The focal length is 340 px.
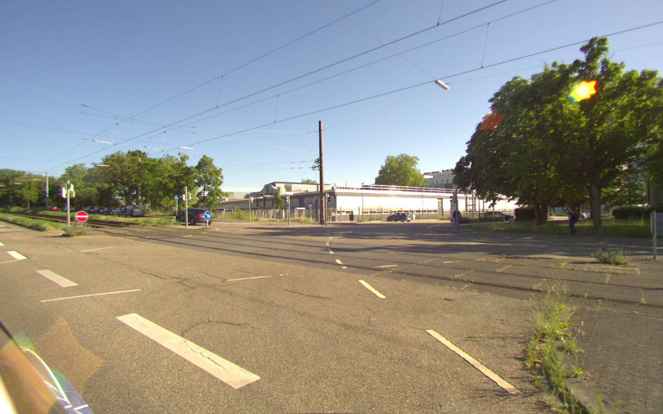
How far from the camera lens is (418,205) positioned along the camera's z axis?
75.9 metres

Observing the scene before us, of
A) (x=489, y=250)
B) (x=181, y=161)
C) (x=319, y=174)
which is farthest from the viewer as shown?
(x=181, y=161)

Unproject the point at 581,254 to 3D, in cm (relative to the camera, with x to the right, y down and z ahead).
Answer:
(872, 162, 1176)

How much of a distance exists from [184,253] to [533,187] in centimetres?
2832

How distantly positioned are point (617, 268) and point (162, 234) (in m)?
23.2

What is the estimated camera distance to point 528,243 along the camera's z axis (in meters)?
17.8

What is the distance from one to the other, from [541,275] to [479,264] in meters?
1.74

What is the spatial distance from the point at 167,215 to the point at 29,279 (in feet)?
189

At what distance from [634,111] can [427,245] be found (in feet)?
48.7

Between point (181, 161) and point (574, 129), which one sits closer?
point (574, 129)

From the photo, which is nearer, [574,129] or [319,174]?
[574,129]

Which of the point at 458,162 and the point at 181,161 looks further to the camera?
the point at 181,161

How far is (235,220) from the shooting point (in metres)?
48.3

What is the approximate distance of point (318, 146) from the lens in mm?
37704

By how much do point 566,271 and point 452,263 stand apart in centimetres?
261

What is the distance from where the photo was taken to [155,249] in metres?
14.0

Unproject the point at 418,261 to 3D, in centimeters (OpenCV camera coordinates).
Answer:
(266, 157, 997)

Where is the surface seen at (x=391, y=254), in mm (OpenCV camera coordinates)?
(2210, 1607, 11795)

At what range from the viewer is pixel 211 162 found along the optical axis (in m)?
58.6

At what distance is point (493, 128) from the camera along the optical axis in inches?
1148

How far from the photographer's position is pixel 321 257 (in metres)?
11.0

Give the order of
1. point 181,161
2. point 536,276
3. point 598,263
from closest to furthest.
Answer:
1. point 536,276
2. point 598,263
3. point 181,161

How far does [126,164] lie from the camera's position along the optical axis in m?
72.2
